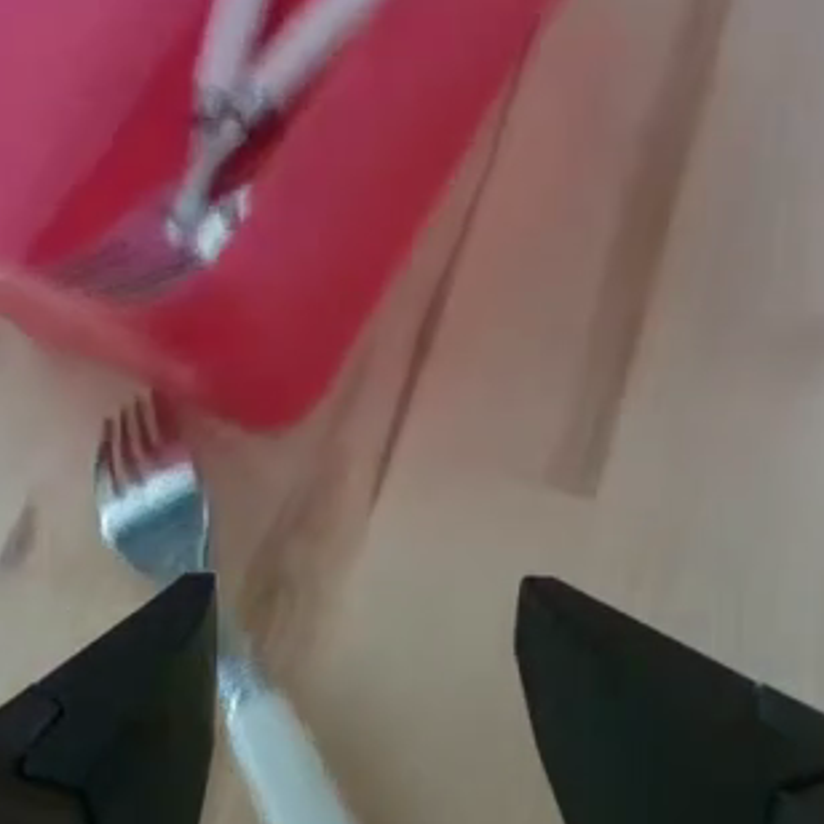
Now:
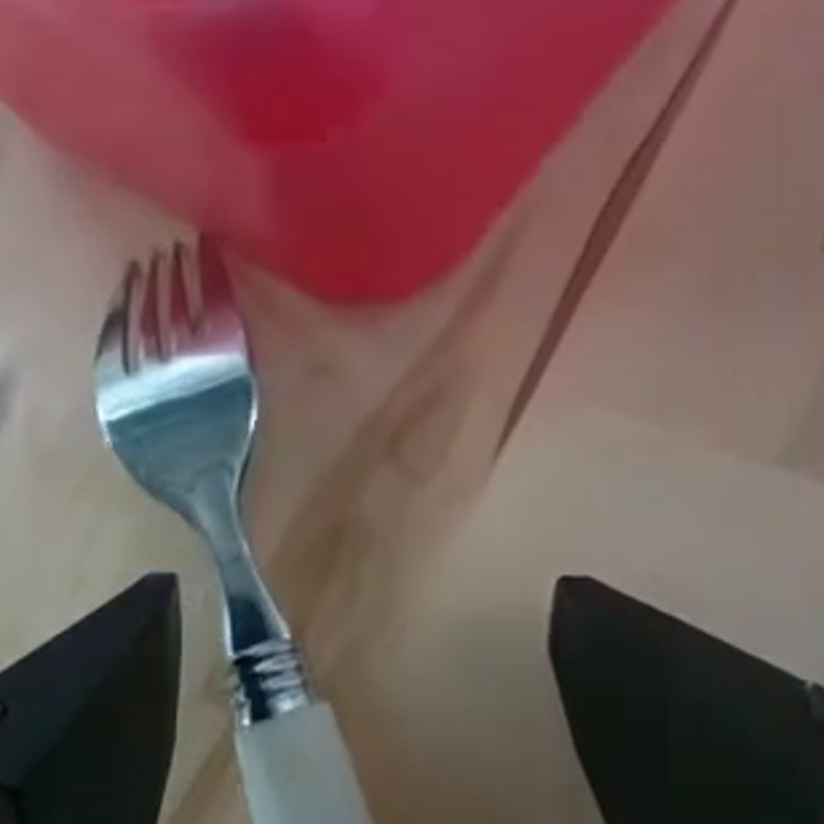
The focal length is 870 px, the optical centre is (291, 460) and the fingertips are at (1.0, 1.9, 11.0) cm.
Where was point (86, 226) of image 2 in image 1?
[69, 397]
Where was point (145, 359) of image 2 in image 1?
[128, 484]
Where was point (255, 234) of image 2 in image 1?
[190, 386]
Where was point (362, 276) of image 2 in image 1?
[263, 408]
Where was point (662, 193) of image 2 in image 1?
[455, 318]
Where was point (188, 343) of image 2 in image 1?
[155, 468]
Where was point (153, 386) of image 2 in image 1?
[137, 502]
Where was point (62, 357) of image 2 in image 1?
[67, 493]
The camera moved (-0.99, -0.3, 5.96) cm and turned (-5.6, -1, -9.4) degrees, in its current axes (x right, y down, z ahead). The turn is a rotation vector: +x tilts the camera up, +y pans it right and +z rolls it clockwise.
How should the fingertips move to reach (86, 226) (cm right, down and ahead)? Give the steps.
In image 1: (69, 397)
Lens distortion: small
With the camera's turn undone = (69, 397) rotated by (5.6, 1, 9.4) degrees = (102, 277)
Disparity in y = 277 - 226 = 51 px
Pixels from centre = 277 - 460 = -183 px
Depth = (focal length × move down - pixels from centre × move ahead) / disparity = (870 × (-0.3) - (-183) × 5.96) / 51 = (-261 - (-1090.68)) / 51 = 829.68 / 51 = 16.3 cm
Right of the camera = (x - centre x) × depth / focal length = (86 - 291) × 16.3 / 870 = -3.8 cm
Down from the camera = (y - centre y) × depth / focal length = (226 - 460) × 16.3 / 870 = -4.4 cm
From the fingertips = (right, down, depth) - fingertips = (-3.8, -4.4, 16.3) - (1.0, 1.9, 11.0) = (-4.8, -6.3, 5.3) cm
Between the fingers? no
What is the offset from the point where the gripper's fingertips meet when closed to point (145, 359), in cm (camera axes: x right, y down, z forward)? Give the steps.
In image 1: (128, 484)
Lens distortion: small, but the parallax is too slight for a reliable depth
Depth ≈ 13.8 cm
Right of the camera = (x - centre x) × depth / focal length = (145 - 291) × 13.8 / 870 = -2.3 cm
Down from the camera = (y - centre y) × depth / focal length = (359 - 460) × 13.8 / 870 = -1.6 cm
From the fingertips = (right, down, depth) - fingertips = (-2.3, -1.6, 13.8) - (1.0, 1.9, 11.0) = (-3.3, -3.5, 2.8) cm
Between the fingers? no
